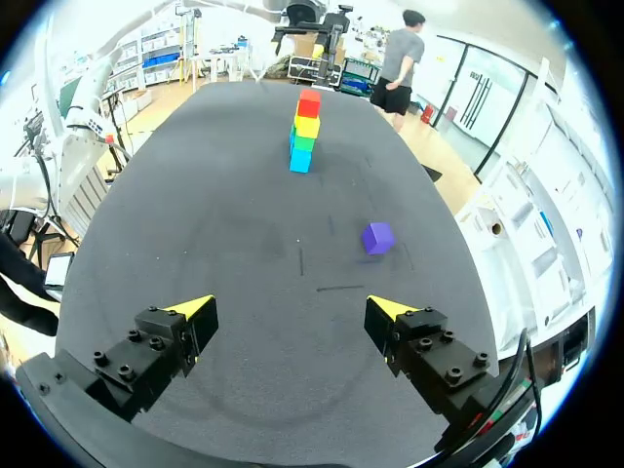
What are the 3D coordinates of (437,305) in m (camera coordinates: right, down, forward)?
(0.186, 0.105, 0.218)

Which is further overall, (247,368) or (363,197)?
(363,197)

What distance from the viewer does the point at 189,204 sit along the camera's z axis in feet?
0.845

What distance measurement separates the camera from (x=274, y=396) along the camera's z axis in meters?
0.141

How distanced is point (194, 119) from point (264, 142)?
0.721ft

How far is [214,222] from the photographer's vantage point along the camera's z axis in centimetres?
24.6

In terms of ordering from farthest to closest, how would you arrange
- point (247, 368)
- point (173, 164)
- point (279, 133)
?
point (279, 133) → point (173, 164) → point (247, 368)

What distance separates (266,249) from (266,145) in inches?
8.84

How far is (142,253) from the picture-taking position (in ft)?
0.659

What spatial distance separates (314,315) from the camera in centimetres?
19.8

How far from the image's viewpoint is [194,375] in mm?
137

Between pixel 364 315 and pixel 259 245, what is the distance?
143mm

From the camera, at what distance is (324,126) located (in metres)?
0.461

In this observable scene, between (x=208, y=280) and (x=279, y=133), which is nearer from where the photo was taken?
(x=208, y=280)

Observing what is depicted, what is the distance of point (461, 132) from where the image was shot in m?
2.828

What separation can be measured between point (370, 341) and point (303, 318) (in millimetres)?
77

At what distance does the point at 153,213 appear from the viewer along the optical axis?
23.8 cm

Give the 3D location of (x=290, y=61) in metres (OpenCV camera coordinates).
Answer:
(-0.160, -2.907, 2.750)

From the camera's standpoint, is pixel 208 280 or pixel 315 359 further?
pixel 208 280

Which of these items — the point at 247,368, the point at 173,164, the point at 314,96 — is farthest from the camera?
the point at 173,164

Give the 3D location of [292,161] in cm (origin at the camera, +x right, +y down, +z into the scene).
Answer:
(-1.2, -10.7, 32.2)

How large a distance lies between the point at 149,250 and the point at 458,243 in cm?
48.8

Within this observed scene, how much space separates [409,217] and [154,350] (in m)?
0.355
